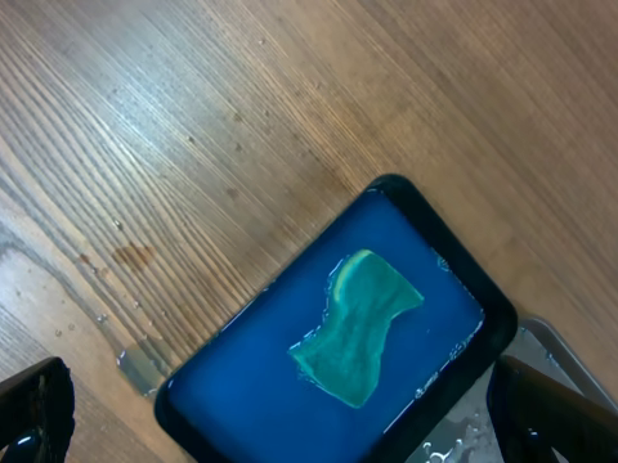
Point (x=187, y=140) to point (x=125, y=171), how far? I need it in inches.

2.2 in

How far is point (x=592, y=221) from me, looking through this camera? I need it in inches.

17.4 in

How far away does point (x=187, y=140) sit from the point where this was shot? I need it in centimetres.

34.2 cm

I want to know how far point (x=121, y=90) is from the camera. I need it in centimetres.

32.9 cm

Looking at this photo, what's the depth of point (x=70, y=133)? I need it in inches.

12.5 in

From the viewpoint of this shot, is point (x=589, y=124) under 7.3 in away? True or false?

false

